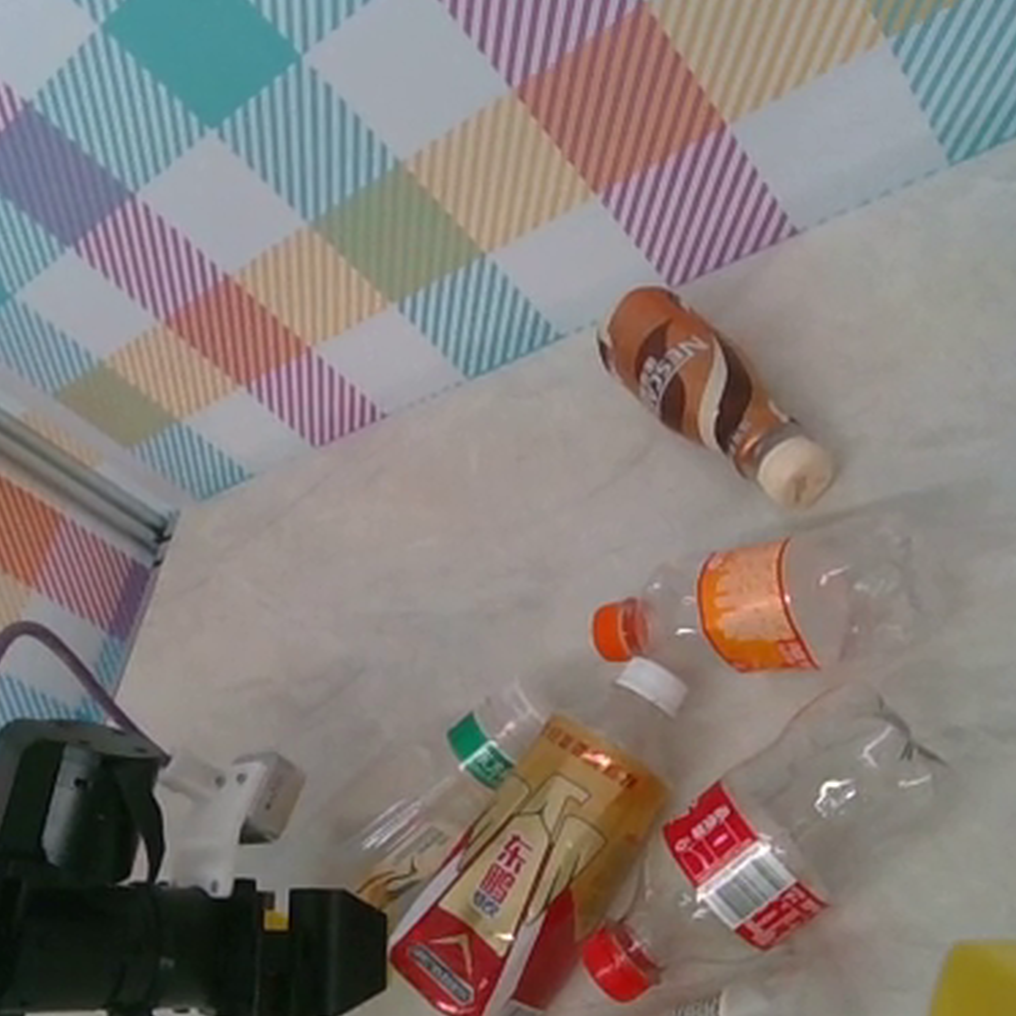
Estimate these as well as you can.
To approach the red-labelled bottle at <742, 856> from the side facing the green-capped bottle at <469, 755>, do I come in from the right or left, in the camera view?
left
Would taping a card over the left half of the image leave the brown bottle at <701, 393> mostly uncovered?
yes
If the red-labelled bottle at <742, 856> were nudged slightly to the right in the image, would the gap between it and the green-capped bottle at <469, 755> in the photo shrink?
no
